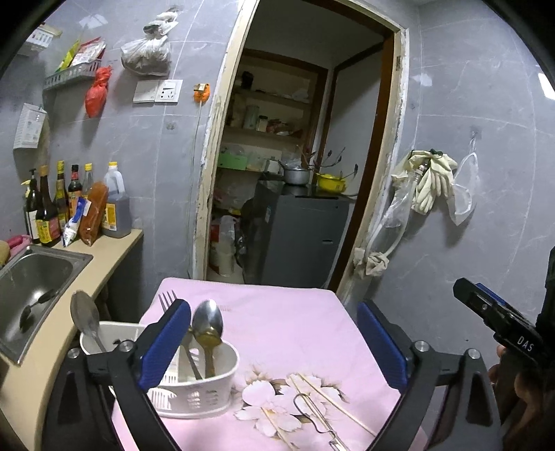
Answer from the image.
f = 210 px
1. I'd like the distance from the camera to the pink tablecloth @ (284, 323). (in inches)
17.3 in
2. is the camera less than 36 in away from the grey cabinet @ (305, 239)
nope
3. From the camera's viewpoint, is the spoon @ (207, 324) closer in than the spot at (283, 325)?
yep
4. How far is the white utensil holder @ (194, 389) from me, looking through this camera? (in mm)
170 mm
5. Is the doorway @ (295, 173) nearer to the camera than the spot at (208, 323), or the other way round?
the spot at (208, 323)
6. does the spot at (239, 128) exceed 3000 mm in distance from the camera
nope
